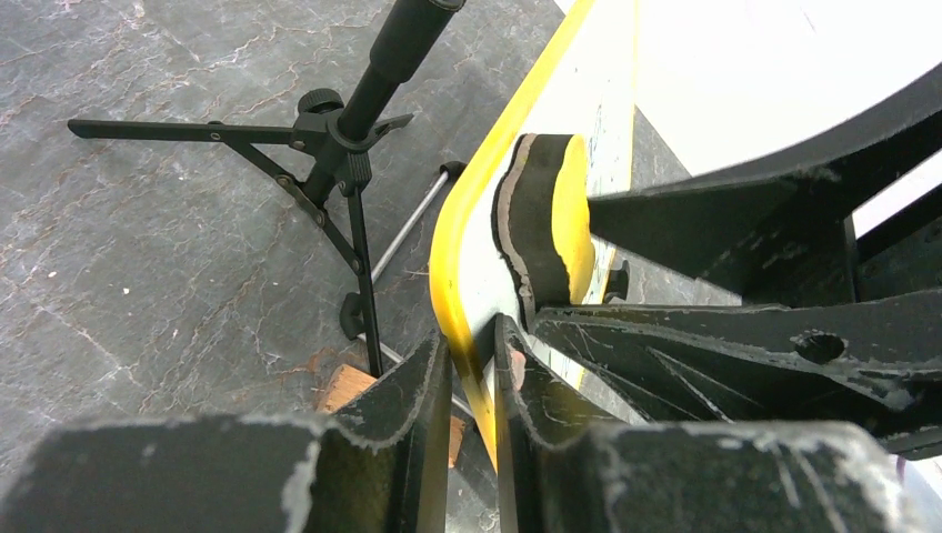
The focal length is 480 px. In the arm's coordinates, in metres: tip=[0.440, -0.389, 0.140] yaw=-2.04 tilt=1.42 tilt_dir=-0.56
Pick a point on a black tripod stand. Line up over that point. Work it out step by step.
Black tripod stand: at (354, 122)
Spot straight below the gripper: (472, 327)
Gap right in the picture ≈ -0.038 m
Gap up in the picture ≈ 0.101 m
Picture right, in the arm's axes = (cos(yaw), sin(yaw)) = (cos(-2.04), sin(-2.04)) = (-0.452, -0.892)
Picture up, in the arm's axes = (-sin(yaw), cos(yaw)) = (0.892, -0.452)
Move = gap right × picture right + gap up × picture up = -0.038 × (-0.452, -0.892) + 0.101 × (0.892, -0.452) = (0.107, -0.012) m
Target = tip + move = (0.440, -0.389) + (0.107, -0.012) = (0.547, -0.401) m
Length of the move = √(0.107² + (-0.012)²) = 0.108 m
Lined up before moving (within 0.02 m)? 0.108 ≥ 0.02, so no
